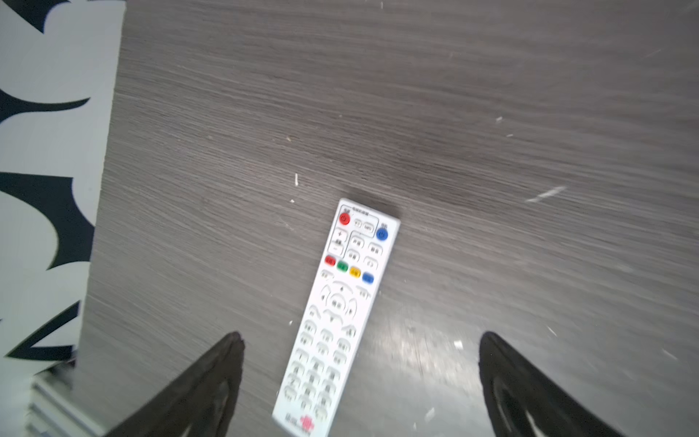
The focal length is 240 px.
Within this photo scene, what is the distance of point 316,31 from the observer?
0.20 meters

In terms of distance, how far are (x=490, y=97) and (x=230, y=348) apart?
7.90 inches

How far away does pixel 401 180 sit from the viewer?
0.19 m

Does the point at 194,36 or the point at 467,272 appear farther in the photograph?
the point at 194,36

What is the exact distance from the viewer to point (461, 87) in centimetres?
17.6

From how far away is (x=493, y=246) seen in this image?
0.17 meters

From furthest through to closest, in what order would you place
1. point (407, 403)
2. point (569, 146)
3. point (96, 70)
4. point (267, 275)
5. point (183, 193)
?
point (96, 70)
point (183, 193)
point (267, 275)
point (407, 403)
point (569, 146)

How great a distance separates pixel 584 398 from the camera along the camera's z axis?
0.16 m

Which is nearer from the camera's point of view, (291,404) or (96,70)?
(291,404)

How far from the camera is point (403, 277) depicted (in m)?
0.19

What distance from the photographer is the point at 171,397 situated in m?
0.06

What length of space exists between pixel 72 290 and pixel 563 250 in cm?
57.2

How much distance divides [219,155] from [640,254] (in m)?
0.33

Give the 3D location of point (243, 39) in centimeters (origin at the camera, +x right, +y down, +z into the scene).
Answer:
(-10.5, -14.4, 22.2)

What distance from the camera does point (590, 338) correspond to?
161 mm

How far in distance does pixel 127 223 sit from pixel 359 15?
1.024ft

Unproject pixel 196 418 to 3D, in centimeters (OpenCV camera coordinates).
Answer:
(-4.9, 5.9, 7.3)

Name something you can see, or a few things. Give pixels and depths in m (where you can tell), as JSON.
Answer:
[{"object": "remote", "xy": [341, 310], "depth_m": 0.186}, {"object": "wall", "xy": [46, 190]}]
